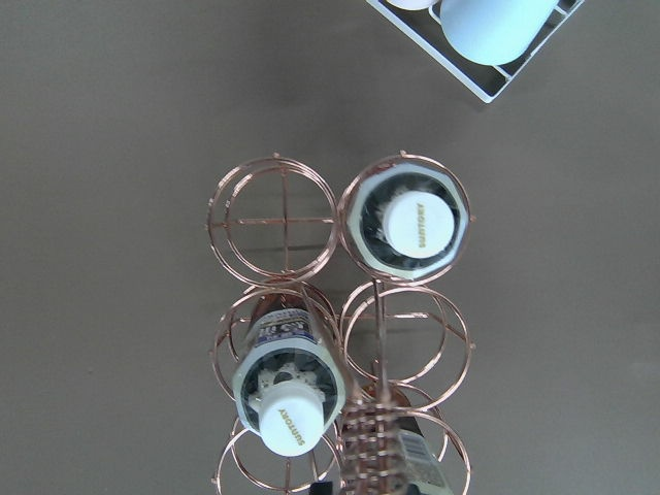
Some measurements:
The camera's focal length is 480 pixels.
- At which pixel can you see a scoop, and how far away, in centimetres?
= Not found.
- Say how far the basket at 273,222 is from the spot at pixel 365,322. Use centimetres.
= 12.5
